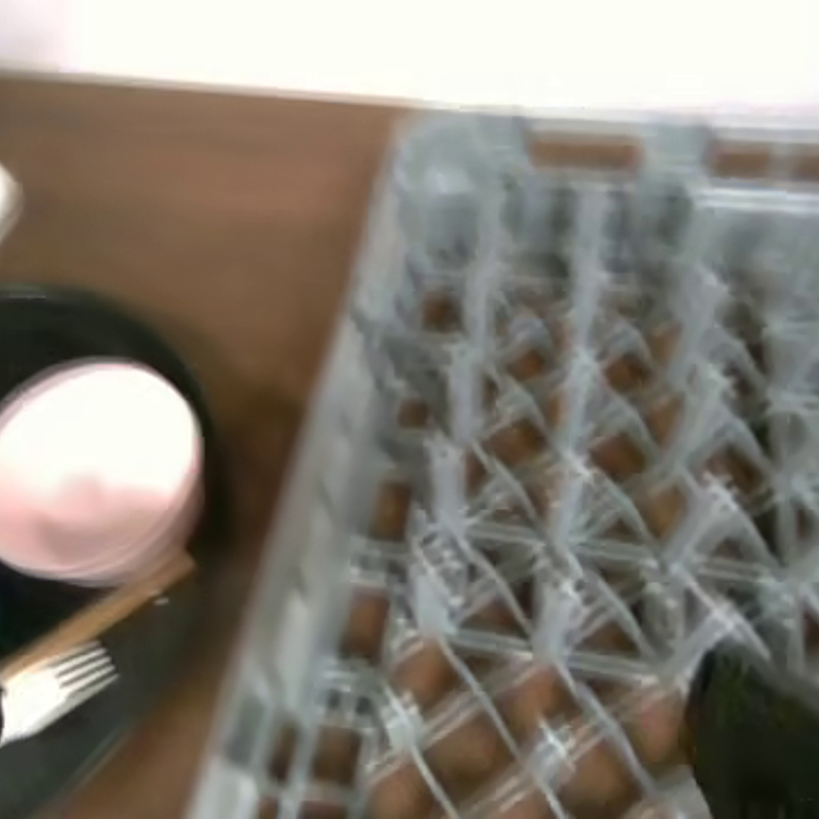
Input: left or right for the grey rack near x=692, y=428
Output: right
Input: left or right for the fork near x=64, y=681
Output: left
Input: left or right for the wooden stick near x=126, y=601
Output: left
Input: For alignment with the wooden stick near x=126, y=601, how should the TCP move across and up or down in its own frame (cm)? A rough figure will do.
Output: left 11, down 18
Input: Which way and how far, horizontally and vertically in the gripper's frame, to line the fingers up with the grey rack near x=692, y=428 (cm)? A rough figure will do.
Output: right 16, down 8
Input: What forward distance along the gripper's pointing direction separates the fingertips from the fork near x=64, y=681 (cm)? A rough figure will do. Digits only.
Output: 20
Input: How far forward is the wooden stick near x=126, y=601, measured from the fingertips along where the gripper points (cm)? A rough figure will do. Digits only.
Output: 23
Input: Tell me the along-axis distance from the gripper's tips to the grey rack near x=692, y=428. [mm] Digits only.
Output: 245
